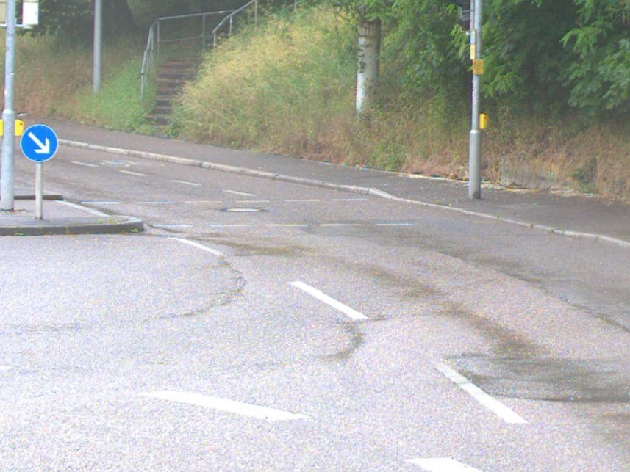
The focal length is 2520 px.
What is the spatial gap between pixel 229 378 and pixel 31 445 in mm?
2973

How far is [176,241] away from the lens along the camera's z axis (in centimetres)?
2660

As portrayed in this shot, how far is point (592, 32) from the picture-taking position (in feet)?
113

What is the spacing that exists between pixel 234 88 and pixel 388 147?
569 centimetres

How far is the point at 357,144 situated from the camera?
41.8 metres

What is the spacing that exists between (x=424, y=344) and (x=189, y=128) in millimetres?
30803

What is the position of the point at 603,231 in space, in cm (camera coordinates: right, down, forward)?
(321, -5, 2799)

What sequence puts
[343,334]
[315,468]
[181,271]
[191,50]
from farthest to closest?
[191,50]
[181,271]
[343,334]
[315,468]

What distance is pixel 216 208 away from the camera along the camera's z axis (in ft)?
105

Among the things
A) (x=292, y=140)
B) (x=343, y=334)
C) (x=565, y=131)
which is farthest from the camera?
(x=292, y=140)

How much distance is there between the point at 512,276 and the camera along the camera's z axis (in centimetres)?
2271

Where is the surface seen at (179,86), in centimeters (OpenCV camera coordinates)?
(-270, -298, 5058)

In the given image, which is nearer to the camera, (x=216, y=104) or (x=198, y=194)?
(x=198, y=194)

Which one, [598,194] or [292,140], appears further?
[292,140]

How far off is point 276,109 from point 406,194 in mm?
9727

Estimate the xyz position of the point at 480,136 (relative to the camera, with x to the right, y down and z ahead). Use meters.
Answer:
(2.53, -1.52, 38.52)

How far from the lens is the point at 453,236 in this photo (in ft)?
93.7

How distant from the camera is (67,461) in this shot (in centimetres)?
1169

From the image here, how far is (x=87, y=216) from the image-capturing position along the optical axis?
28703mm

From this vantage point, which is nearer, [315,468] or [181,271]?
[315,468]

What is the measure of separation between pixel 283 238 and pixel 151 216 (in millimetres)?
2436

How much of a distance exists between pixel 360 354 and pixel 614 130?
19320mm

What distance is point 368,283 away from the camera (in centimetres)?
2159
